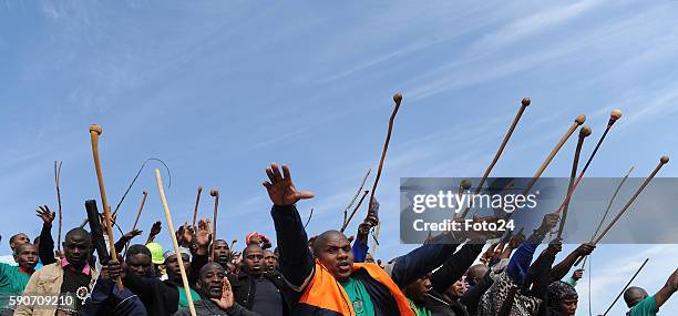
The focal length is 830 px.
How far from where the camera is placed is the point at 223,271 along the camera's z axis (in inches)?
271

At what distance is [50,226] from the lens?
9.13 m

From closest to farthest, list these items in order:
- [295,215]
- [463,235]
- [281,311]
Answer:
[295,215]
[463,235]
[281,311]

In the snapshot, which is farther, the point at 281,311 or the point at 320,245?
the point at 281,311

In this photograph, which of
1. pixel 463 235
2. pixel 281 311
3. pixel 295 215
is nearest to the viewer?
pixel 295 215

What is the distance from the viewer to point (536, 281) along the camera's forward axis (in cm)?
750

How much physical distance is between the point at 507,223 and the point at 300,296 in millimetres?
3355

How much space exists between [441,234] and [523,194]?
85.9 inches

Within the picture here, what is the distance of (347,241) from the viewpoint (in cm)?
535

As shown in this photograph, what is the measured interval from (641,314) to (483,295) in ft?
5.51

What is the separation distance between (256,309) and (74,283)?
1863mm

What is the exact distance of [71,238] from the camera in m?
7.76

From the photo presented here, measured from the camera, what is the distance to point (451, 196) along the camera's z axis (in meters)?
8.14

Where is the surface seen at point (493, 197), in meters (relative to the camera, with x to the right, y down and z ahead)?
(1.48, 0.38, 7.95)

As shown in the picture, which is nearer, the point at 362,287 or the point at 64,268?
the point at 362,287

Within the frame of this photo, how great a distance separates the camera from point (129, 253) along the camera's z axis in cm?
771

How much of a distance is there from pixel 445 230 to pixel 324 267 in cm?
132

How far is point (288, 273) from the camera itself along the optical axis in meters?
4.84

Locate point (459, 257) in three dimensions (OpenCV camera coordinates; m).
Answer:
(0.97, 0.80, 6.72)

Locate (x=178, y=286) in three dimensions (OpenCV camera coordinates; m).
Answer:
(-1.45, 1.17, 7.55)

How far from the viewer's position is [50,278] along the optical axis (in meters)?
7.72

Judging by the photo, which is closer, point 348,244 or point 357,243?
point 348,244

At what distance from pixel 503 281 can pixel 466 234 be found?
145cm
